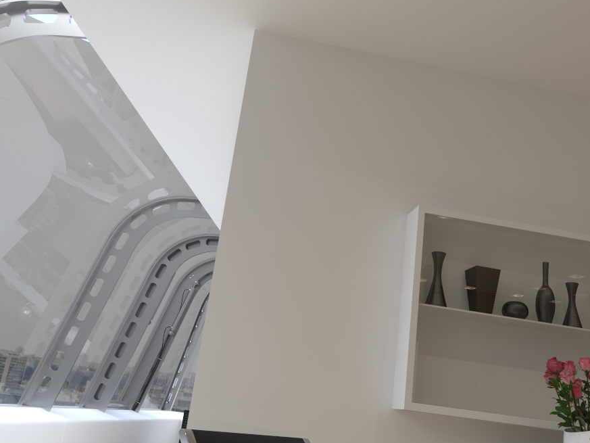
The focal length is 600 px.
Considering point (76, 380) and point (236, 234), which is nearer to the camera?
point (236, 234)

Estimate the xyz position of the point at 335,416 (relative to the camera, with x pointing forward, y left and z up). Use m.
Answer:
(2.64, -0.18, -0.86)

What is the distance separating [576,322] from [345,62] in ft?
5.61

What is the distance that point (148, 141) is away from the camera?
5.58 meters

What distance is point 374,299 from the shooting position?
281cm

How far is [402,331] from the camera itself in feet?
8.92

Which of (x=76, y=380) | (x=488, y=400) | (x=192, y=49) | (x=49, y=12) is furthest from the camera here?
(x=76, y=380)

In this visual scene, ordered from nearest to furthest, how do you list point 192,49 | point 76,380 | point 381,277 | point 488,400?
point 488,400, point 381,277, point 192,49, point 76,380

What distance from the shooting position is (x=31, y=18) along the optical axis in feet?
12.8

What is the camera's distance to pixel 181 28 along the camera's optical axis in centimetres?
320

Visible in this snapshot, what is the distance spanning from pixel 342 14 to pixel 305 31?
0.25m

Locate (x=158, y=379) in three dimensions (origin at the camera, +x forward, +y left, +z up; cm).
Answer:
(1048, 239, -277)

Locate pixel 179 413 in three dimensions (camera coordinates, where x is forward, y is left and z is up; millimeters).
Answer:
(11003, 2126, -3533)

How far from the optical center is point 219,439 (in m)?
2.00

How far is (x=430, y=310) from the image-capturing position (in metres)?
2.66

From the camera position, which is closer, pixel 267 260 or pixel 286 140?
pixel 267 260

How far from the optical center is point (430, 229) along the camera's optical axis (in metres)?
2.77

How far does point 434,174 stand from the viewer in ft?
9.98

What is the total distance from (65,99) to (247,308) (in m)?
2.95

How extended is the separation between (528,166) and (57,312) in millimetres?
5184

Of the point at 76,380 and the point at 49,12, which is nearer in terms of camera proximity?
the point at 49,12

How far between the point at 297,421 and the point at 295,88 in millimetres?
1610

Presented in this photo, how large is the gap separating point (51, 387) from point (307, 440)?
5.05 meters
